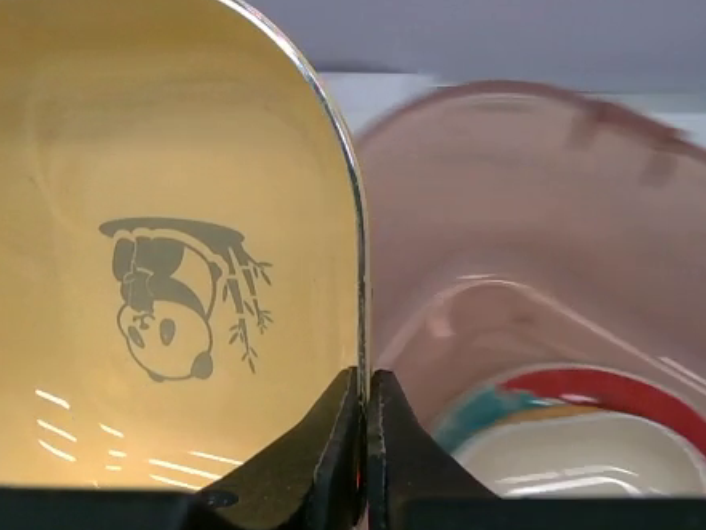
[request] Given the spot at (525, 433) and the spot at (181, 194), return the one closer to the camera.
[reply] spot at (181, 194)
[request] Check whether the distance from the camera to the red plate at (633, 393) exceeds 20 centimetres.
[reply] Yes.
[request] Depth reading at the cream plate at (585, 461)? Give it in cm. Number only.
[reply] 31.6
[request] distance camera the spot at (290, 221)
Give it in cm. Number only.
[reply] 16.7
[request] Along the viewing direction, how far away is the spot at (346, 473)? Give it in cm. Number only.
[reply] 8.5
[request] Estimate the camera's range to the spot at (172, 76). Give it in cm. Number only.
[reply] 17.0
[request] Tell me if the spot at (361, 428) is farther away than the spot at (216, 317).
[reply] No.
